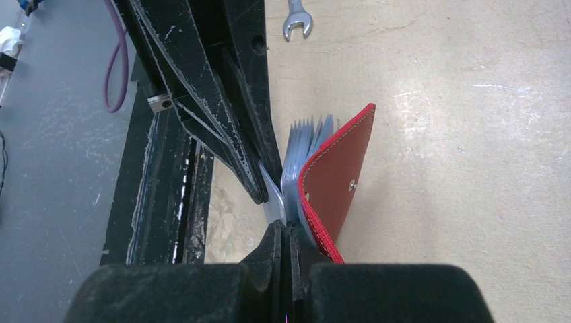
Which would the camera see as farther away: the surface at 402,41 or the surface at 468,103?
Answer:
The surface at 402,41
What's the difference between how far the surface at 19,25 is and how far the surface at 515,132 is from the camera?
Answer:
17 inches
I want to know how far the surface at 402,234 is from the camera.
Answer:
9 inches
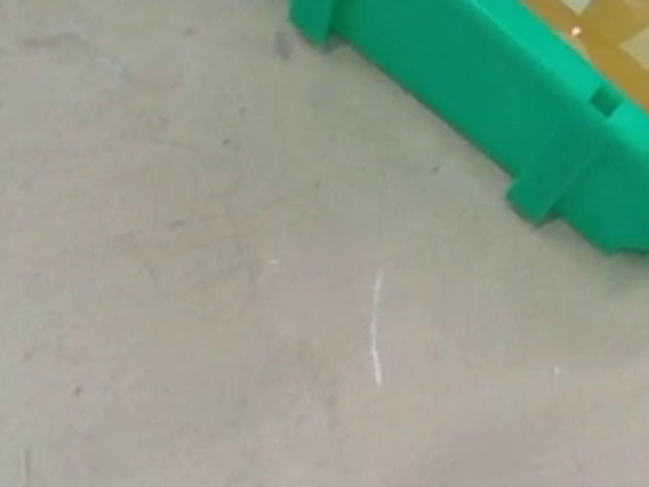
I want to know how far the surface at 234,93 is from the camera.
Answer:
14 inches
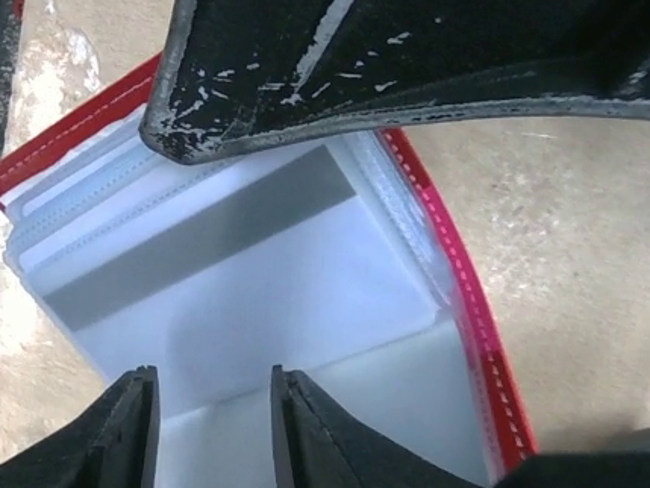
I want to know how far the surface at 649,105 is from the camera.
Answer:
4 inches
